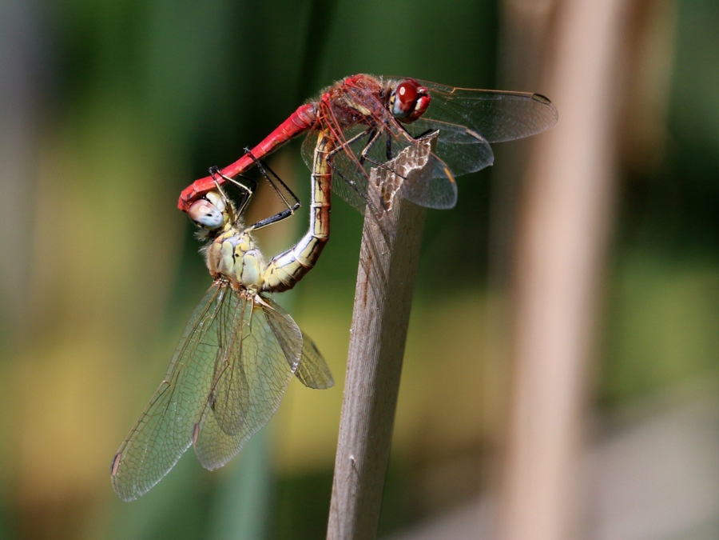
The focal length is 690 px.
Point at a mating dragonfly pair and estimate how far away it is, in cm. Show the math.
Location: (240, 305)
Edge pixels: (115, 490), (441, 87)
Apparent size = √((441 - 115)² + (490 - 87)²) = 518 px
Actual size ≈ 6.0 cm
Depth = focal length × actual size / apparent size = 690 × 6.0 / 518 = 8.0 cm
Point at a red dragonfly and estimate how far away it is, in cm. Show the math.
Location: (388, 132)
Edge pixels: (184, 190), (554, 113)
Apparent size = √((554 - 184)² + (190 - 113)²) = 378 px
Actual size ≈ 4.2 cm
Depth = focal length × actual size / apparent size = 690 × 4.2 / 378 = 7.7 cm
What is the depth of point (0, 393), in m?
0.092
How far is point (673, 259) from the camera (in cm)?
11.1
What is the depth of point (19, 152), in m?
0.092
